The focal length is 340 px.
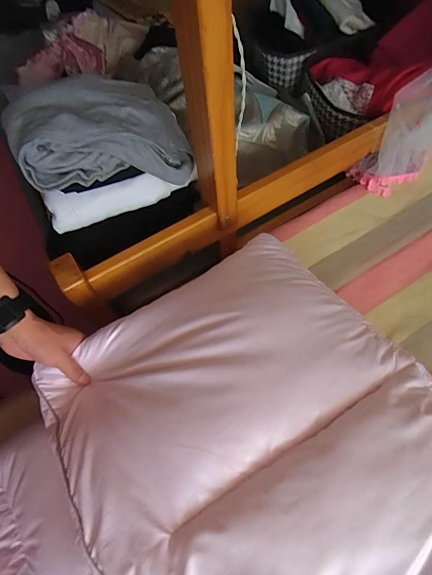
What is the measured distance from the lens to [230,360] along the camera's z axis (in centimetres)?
41.0

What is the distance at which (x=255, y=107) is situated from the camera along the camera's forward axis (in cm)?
83.2

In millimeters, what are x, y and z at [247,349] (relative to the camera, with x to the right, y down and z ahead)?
(39, 77, 413)

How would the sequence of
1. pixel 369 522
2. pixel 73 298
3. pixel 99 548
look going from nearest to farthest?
pixel 369 522 → pixel 99 548 → pixel 73 298

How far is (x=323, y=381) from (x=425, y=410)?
11.5 centimetres

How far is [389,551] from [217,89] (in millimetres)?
530

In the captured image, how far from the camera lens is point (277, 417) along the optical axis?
366 millimetres

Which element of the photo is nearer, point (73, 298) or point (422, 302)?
point (73, 298)

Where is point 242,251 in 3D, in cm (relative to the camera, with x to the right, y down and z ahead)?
(4.3, -5.8, 55.1)

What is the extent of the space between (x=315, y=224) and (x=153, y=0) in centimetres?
147.9

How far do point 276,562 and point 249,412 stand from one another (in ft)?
0.44

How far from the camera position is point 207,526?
33.1 cm

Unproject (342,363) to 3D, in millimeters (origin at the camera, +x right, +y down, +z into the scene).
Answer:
(155, 93, 403)

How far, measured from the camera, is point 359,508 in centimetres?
30.9

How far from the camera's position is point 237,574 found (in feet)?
1.00

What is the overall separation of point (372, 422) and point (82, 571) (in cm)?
39.1

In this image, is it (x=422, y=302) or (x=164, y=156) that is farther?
(x=422, y=302)

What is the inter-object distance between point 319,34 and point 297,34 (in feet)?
0.27

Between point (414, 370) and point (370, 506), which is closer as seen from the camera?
point (370, 506)

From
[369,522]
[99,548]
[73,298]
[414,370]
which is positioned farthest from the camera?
[73,298]

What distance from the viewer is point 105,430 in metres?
0.41

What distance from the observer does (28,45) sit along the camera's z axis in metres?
1.48

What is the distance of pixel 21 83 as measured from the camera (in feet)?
3.74
